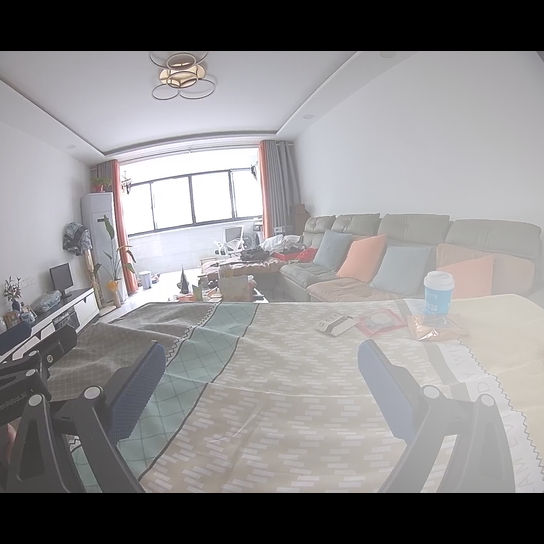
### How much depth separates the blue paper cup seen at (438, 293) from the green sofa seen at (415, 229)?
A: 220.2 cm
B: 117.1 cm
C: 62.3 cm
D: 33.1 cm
B

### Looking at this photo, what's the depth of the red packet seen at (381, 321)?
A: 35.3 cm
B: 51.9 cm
A

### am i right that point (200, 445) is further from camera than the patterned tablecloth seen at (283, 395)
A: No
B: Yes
A

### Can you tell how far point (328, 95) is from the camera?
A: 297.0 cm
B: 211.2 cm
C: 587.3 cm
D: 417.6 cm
B

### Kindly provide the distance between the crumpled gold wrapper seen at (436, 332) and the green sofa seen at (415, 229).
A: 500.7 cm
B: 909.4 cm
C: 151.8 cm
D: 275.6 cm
C

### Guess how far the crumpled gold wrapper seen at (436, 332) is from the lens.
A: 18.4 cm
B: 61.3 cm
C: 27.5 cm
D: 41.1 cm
C

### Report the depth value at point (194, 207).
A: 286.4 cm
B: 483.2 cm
B

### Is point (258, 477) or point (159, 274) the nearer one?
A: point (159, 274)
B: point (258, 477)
B

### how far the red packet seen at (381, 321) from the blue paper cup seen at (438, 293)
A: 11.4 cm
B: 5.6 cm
A

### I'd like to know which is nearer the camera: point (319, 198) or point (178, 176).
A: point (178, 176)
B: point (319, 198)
B

